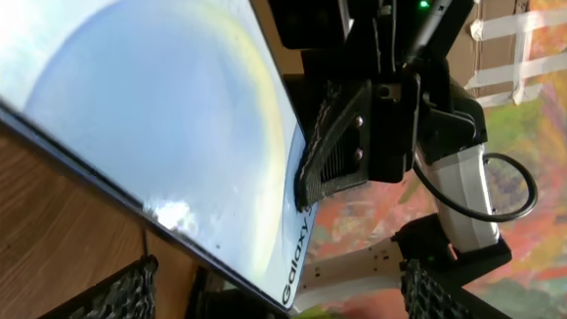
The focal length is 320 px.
Who's farther from the camera here, the spot at pixel column 243, row 253 or the spot at pixel column 307, row 144?
The spot at pixel column 307, row 144.
Camera-to-spot at pixel column 8, row 154 range? Give it in millimetres.
295 millimetres.
Q: distance between the spot at pixel column 457, row 258 and the spot at pixel column 127, row 205? Give it in millimetres.
458 millimetres.
Please determine how far apart the spot at pixel column 307, row 144 and the spot at pixel column 506, row 282 are. Give it in millimetres.
1713 millimetres.
Work out how far the spot at pixel column 243, row 253 is from the spot at pixel column 147, row 80. Give it in millimetres.
69 millimetres.
